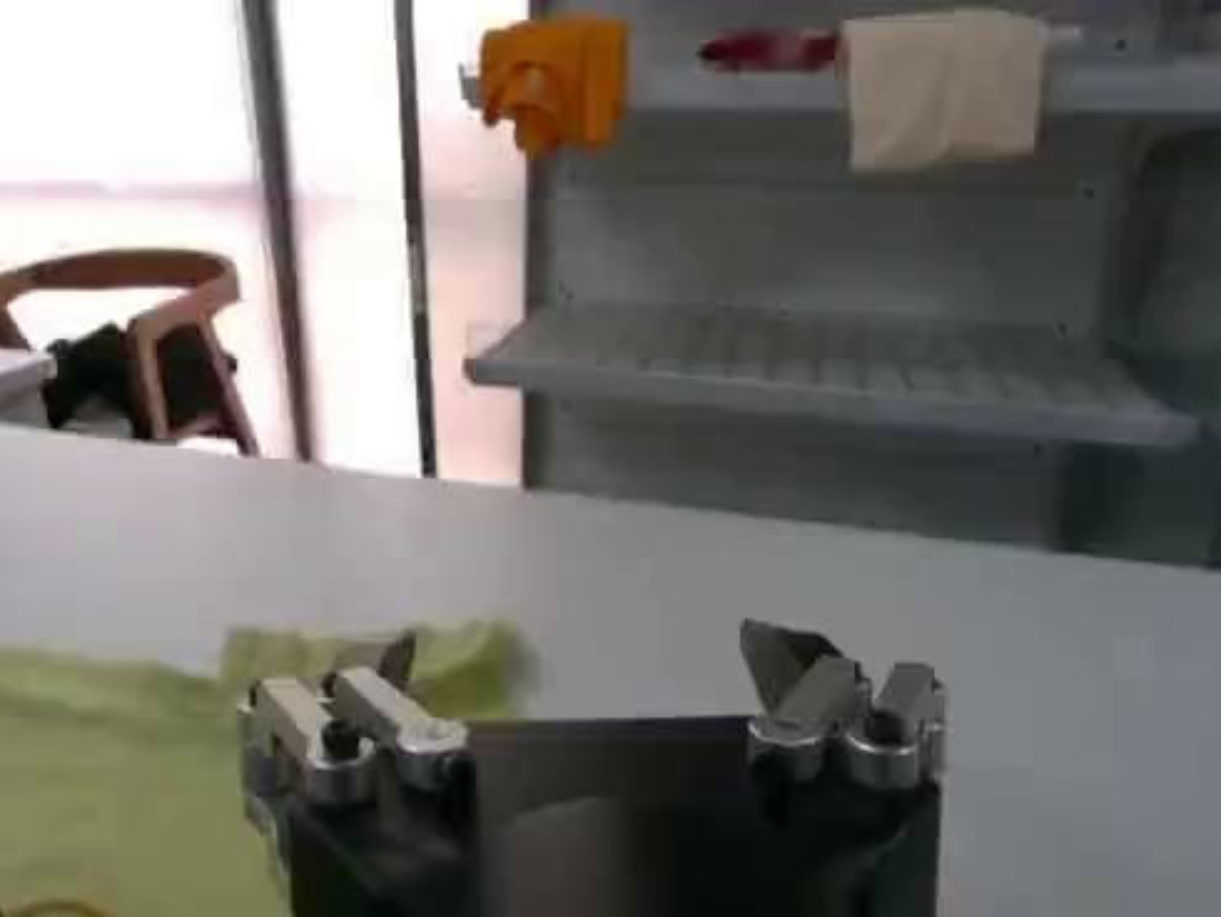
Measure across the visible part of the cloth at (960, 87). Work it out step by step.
Actual span ~ 19.5 cm
Edge pixels: (848, 96), (1042, 82)
Span in the image = sqrt((1042 - 848)**2 + (96 - 82)**2) = 195 px
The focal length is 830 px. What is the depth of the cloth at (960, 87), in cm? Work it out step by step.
Depth = focal length * actual span / span in the image = 830 * 19.5 / 195 = 83.0 cm
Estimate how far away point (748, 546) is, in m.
0.525
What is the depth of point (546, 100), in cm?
98.9
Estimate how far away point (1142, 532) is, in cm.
125.3
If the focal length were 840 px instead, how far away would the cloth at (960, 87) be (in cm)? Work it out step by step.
Depth = focal length * actual span / span in the image = 840 * 19.5 / 195 = 84.0 cm
